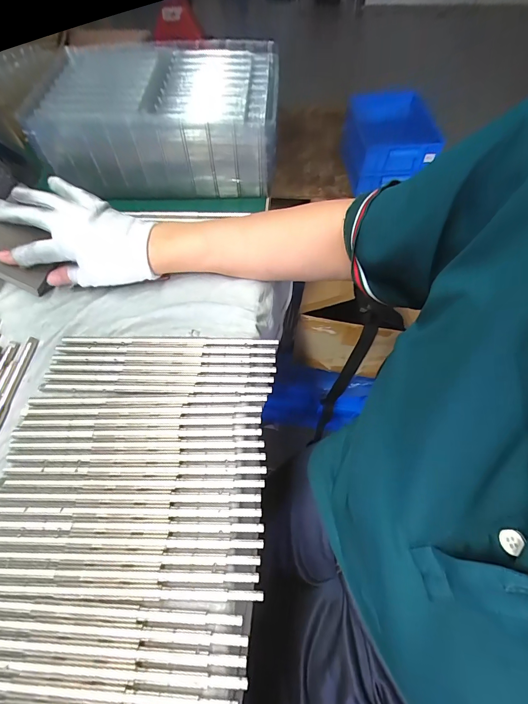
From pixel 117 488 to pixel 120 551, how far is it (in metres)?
0.044

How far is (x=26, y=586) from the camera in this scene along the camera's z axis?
0.239m

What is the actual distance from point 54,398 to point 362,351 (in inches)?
19.17

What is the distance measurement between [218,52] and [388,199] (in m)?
0.373

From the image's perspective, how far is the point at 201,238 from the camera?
346 millimetres

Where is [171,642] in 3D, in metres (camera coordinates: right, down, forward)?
(-0.059, 0.186, 0.218)

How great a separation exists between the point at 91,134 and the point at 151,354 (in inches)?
10.53

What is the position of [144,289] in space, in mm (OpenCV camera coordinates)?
(-130, -69, 373)

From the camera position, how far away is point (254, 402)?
11.79 inches

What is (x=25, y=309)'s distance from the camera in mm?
365

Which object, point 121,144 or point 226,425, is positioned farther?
point 121,144

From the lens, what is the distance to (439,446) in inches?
7.50

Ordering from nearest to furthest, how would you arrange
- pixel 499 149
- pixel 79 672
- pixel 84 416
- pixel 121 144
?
pixel 499 149 → pixel 79 672 → pixel 84 416 → pixel 121 144

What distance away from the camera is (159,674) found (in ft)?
0.692

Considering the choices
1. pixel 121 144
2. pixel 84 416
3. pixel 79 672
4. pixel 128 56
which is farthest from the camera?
pixel 128 56

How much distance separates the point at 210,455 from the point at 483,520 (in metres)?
0.187

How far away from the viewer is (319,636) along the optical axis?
372 mm

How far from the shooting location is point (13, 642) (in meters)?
0.223

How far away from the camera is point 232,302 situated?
0.358 m

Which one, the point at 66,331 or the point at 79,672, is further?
the point at 66,331

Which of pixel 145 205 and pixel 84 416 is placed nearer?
pixel 84 416

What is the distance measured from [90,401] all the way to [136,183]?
286 mm

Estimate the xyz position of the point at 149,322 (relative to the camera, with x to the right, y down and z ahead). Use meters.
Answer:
(-0.116, -0.030, 0.346)
